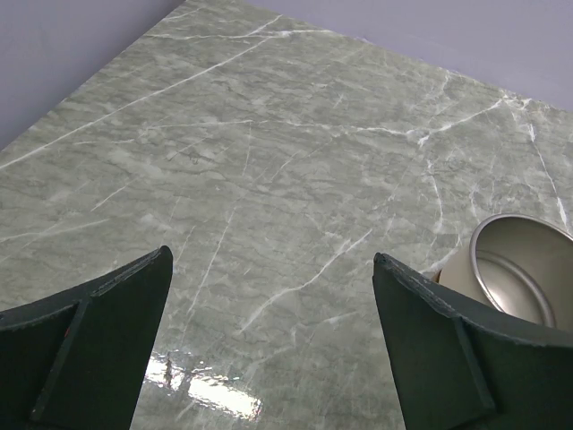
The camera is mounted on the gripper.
[INFO] the metallic cup at (514, 266) lateral position vs fingertips: Right by 154 millimetres
[INFO] tool tip to the metallic cup at (514, 266) along axis: 40 millimetres
